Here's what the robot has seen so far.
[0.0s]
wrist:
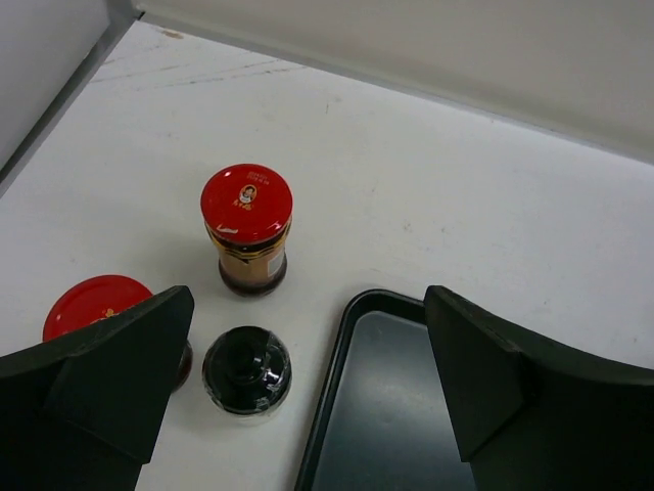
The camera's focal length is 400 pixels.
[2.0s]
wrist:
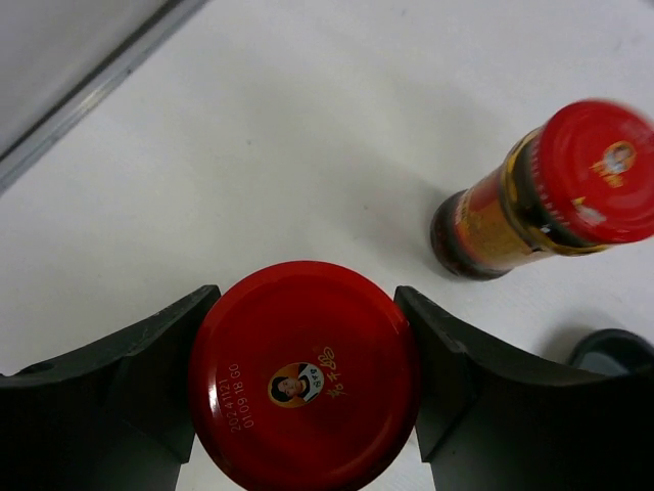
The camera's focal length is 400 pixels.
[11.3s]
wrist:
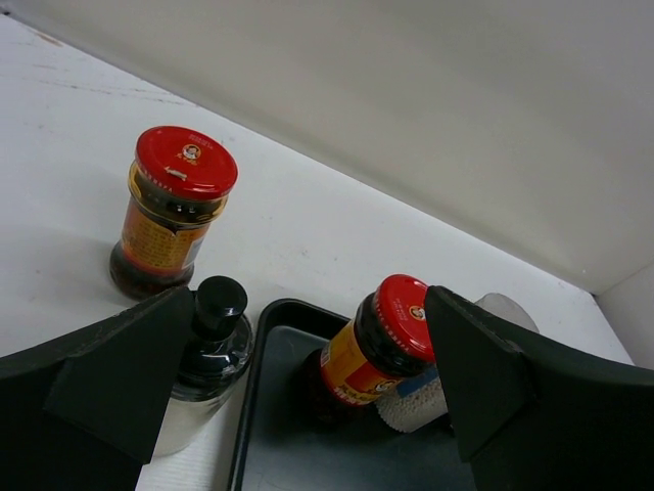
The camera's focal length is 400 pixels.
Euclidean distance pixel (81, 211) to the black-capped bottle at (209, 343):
0.236m
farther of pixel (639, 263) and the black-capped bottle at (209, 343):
Pixel (639, 263)
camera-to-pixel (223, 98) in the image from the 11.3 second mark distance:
0.585m
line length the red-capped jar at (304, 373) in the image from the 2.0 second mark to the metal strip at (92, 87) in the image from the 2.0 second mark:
0.298m
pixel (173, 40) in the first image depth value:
0.541m
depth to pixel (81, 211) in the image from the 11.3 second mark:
0.354m
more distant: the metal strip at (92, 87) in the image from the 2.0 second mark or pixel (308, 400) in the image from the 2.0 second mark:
The metal strip at (92, 87) in the image from the 2.0 second mark
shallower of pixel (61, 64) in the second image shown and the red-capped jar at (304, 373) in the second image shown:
The red-capped jar at (304, 373) in the second image shown
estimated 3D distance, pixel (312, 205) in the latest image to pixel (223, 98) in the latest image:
0.215m
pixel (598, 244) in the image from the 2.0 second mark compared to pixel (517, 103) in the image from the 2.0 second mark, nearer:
Pixel (598, 244) in the image from the 2.0 second mark
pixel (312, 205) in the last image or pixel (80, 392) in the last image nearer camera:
Pixel (80, 392) in the last image
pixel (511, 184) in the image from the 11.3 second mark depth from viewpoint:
0.678m
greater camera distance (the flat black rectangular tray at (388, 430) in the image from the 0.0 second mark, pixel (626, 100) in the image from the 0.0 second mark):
Pixel (626, 100) in the image from the 0.0 second mark
